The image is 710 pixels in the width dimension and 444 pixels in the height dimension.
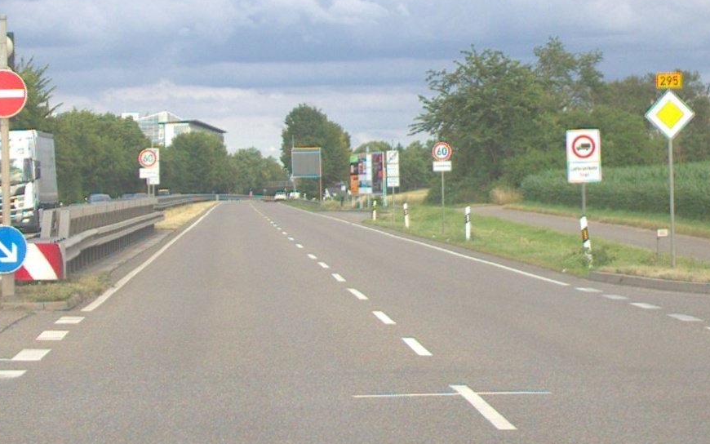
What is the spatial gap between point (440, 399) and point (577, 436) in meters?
3.19

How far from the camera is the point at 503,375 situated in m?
23.3

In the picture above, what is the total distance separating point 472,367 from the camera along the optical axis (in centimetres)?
2379

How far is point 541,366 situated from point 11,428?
755 centimetres

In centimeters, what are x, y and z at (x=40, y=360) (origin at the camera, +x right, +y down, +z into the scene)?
(-281, 123, 2488)

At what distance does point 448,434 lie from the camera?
17.6 m

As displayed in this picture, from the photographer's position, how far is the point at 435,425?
18.1m

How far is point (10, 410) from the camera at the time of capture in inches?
753

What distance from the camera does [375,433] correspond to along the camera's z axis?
17.7 meters

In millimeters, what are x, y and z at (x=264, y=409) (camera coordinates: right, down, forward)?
(-629, 1288, 19330)

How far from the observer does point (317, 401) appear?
20.1 metres

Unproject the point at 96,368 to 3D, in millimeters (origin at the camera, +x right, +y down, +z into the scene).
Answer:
(-2206, 1238, 23798)

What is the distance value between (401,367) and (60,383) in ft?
11.1

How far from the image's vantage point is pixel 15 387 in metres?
21.6

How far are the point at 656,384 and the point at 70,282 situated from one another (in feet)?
52.7

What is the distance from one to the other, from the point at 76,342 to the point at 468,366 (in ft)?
15.7

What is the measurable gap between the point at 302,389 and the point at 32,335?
7390mm

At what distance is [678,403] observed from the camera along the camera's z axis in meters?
20.1
